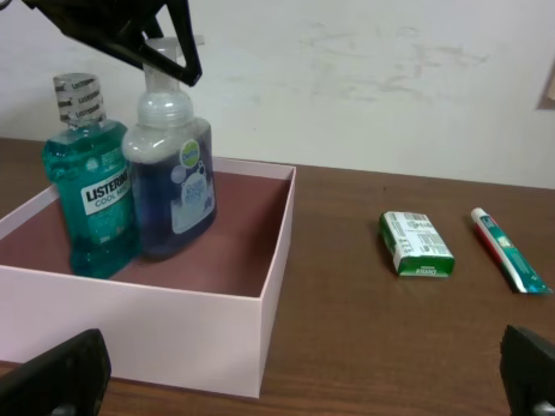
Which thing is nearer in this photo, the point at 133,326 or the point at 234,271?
the point at 133,326

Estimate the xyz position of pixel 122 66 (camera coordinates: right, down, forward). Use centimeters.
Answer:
(-22.7, -20.8, 58.2)

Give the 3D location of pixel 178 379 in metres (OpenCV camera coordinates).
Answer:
(-0.067, 0.115, 0.264)

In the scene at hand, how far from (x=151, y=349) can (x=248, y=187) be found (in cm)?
18.9

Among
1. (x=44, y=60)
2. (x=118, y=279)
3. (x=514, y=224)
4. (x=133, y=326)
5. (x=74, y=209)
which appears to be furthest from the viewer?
(x=44, y=60)

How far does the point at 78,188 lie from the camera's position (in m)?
0.306

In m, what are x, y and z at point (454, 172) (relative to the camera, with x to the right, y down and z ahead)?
(0.287, -0.058, 0.614)

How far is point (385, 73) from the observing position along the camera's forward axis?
1.798 ft

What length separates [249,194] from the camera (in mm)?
400

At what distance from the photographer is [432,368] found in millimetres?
294

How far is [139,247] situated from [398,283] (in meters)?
0.258

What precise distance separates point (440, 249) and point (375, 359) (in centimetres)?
14.5

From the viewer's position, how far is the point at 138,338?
0.246 m

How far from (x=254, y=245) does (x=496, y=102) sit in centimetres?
41.8

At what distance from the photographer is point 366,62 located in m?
0.544

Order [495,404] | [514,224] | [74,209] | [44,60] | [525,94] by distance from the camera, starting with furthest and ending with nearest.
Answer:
[44,60] → [525,94] → [514,224] → [74,209] → [495,404]

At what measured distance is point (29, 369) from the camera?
0.073 m

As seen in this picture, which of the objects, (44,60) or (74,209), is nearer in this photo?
(74,209)

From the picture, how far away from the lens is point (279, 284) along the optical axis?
33.8 cm

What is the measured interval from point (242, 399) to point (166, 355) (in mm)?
61

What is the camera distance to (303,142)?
0.614 m

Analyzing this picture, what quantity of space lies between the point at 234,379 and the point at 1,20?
0.609 meters

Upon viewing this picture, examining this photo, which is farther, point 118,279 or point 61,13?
point 118,279
